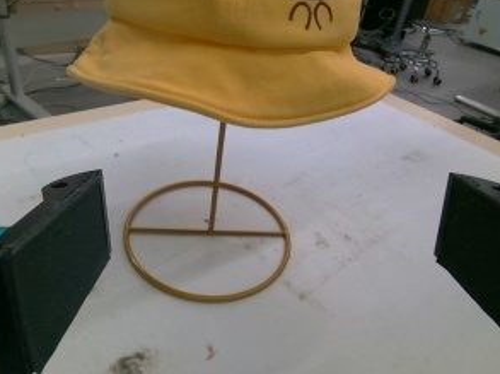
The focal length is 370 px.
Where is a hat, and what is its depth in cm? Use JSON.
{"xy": [220, 43], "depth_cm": 19.3}
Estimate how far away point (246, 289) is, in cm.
31.5
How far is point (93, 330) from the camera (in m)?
0.268
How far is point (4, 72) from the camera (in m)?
2.029
